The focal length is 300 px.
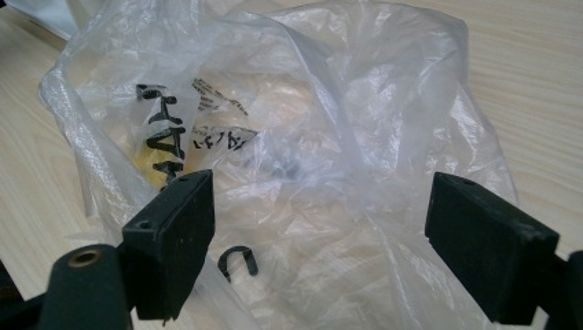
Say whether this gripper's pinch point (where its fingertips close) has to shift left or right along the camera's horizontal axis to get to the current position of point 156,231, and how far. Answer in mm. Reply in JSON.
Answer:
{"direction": "left", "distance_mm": 37}

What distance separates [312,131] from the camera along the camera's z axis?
229 millimetres

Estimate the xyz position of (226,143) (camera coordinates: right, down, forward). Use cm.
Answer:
(-4.9, -1.6, 22.7)

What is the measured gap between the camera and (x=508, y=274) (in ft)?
0.213

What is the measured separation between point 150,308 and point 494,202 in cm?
8.6

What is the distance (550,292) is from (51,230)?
283 millimetres

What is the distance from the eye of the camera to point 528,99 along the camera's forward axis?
0.235 meters

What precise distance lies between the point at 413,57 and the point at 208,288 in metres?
0.203

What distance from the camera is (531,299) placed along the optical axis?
65 mm

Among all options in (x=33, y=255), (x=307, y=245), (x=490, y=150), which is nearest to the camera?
(x=490, y=150)

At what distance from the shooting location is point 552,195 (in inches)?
7.42

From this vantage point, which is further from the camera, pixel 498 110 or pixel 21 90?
pixel 21 90

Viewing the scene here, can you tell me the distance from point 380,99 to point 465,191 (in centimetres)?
14.8

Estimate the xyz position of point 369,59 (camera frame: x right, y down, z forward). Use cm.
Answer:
(6.2, -8.3, 23.6)

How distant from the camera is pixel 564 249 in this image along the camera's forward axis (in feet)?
0.557

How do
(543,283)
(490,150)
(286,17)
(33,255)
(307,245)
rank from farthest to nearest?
(286,17), (33,255), (307,245), (490,150), (543,283)

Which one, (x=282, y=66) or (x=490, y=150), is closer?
(x=490, y=150)

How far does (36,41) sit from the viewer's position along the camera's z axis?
39.3 cm

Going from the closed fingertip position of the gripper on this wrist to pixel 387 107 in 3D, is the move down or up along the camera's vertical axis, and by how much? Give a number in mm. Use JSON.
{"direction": "up", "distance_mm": 47}

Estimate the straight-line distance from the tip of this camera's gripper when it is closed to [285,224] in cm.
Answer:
9.1

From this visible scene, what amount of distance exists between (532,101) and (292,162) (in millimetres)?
197

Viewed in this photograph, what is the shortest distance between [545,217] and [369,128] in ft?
0.394

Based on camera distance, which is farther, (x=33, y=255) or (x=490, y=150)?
(x=33, y=255)

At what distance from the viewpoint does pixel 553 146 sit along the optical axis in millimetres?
209

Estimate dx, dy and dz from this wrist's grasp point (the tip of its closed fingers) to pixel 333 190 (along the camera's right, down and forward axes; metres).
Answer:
(0.019, 0.011, 0.088)

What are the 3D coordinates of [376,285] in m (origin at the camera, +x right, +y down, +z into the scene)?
(0.048, 0.068, 0.169)

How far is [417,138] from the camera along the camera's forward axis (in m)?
0.186
